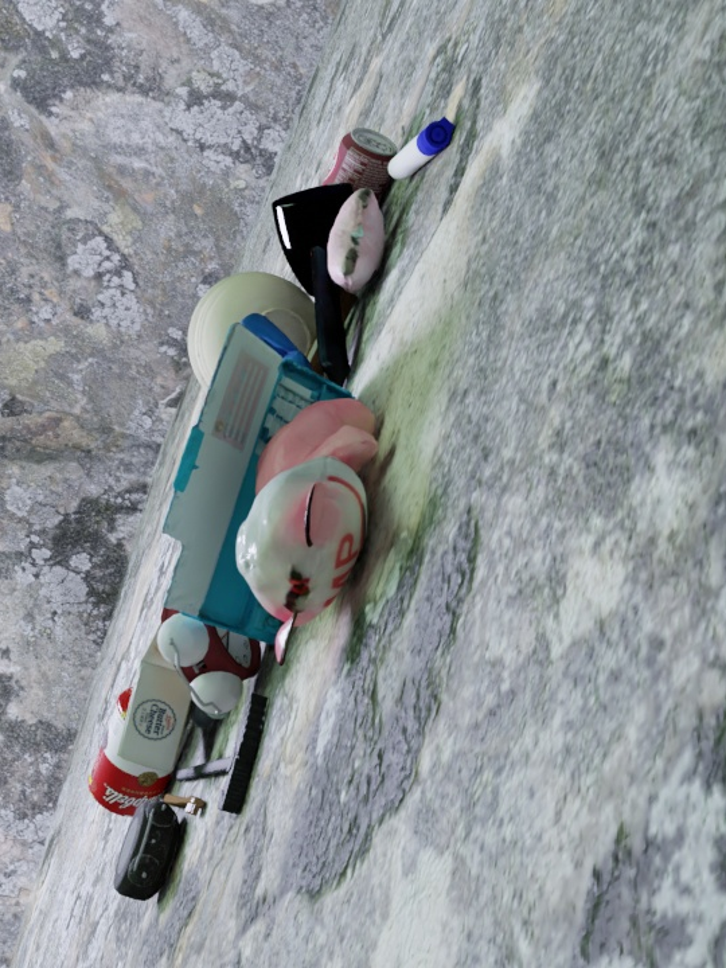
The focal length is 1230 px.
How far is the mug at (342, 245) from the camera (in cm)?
124.3
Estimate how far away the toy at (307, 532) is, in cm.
88.6
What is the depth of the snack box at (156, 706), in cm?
125.8
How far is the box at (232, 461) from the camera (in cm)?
99.8
